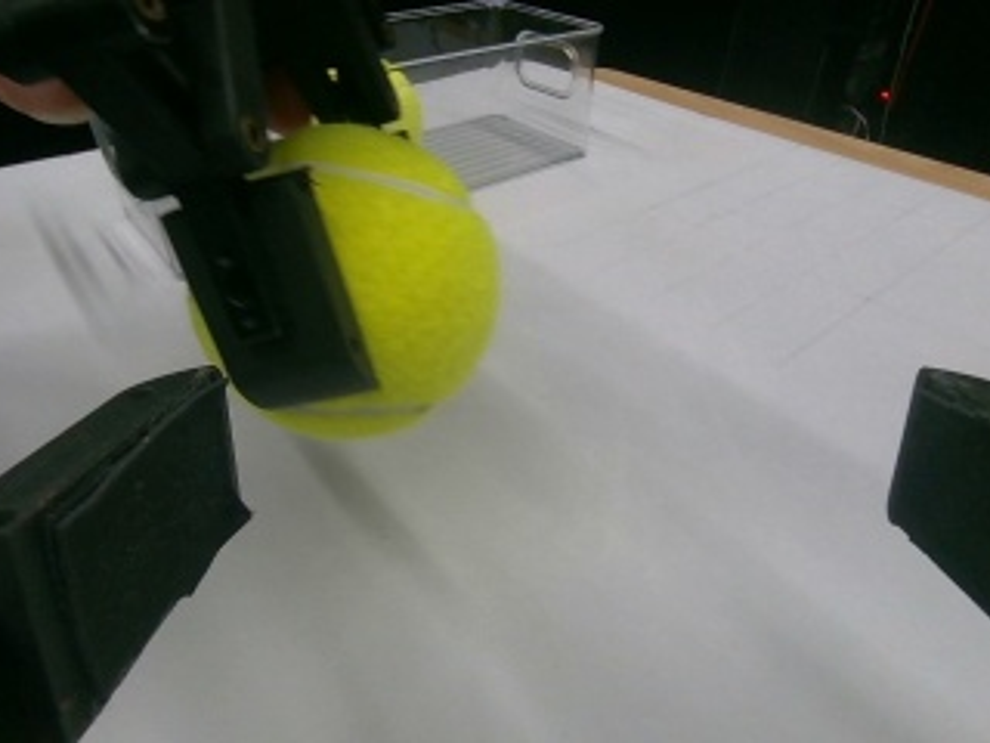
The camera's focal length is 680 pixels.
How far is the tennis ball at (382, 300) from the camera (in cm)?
13.5
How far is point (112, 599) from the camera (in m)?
0.065
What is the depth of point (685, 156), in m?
0.416
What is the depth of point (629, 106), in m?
0.491
